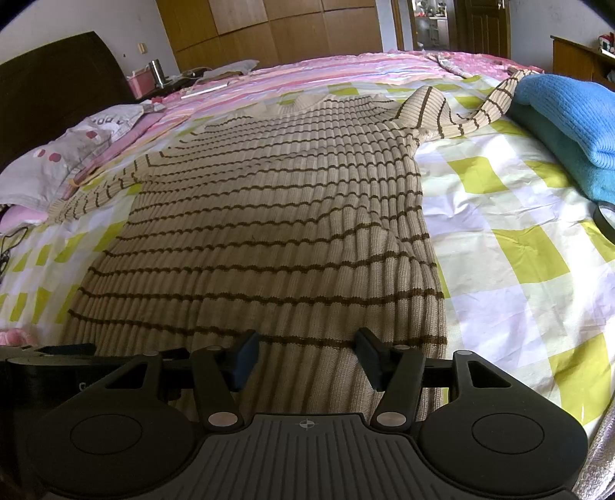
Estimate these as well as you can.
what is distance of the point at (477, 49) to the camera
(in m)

1.852 meters

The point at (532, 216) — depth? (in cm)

19.8 centimeters

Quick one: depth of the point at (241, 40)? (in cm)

169.3 centimeters

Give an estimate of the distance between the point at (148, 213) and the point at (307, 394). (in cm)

28.7 centimeters

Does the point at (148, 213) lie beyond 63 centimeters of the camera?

no

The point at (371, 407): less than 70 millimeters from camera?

no

